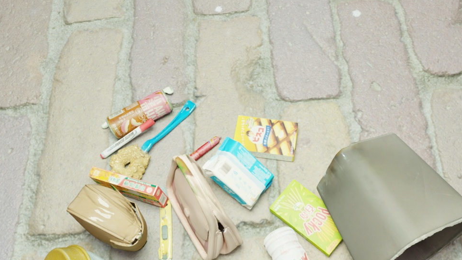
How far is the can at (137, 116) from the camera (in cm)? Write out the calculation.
Edge pixels: (103, 127), (173, 91)
Real span across the view ≈ 18.1 cm
Apparent span = √((173 − 103)² + (127 − 91)²) = 79 px
Focal length ≈ 440 px
Depth = focal length × real span ÷ apparent span = 440 × 18.1 ÷ 79 = 100.8 cm
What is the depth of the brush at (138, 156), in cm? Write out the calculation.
Edge pixels: (110, 167), (195, 106)
Real span across the view ≈ 24.0 cm
Apparent span = √((195 − 110)² + (167 − 106)²) = 105 px
Depth = focal length × real span ÷ apparent span = 440 × 24.0 ÷ 105 = 100.6 cm
